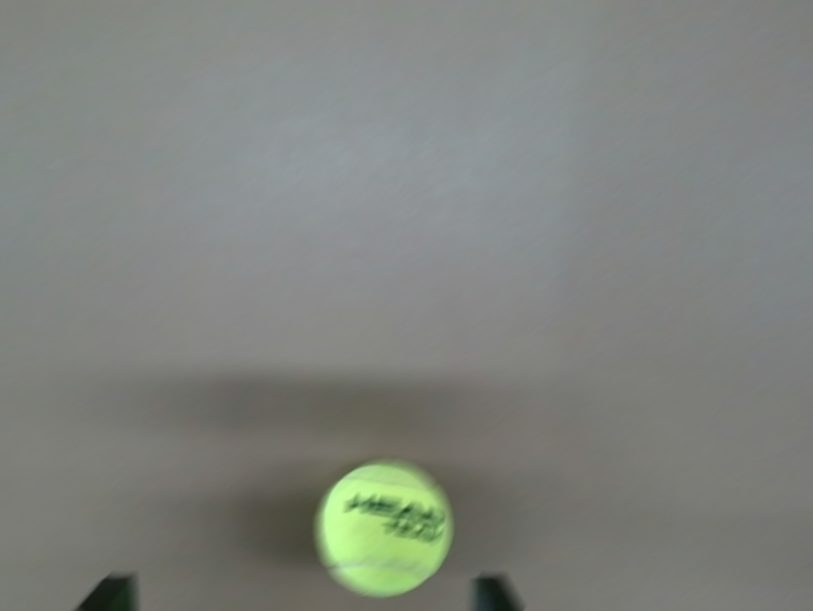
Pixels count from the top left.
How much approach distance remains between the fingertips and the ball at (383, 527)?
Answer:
10.8 cm
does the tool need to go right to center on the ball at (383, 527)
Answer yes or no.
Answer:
Yes
